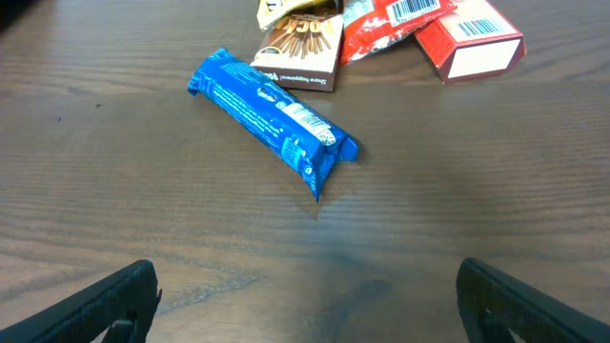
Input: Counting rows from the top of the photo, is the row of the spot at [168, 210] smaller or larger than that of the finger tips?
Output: smaller
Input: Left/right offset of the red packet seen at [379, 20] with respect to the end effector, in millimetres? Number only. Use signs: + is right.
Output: 71
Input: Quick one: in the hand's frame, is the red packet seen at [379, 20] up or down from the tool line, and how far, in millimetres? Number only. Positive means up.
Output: 79
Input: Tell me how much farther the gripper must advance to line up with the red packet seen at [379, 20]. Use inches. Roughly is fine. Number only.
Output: 10
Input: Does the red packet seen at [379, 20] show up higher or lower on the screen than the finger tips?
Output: higher
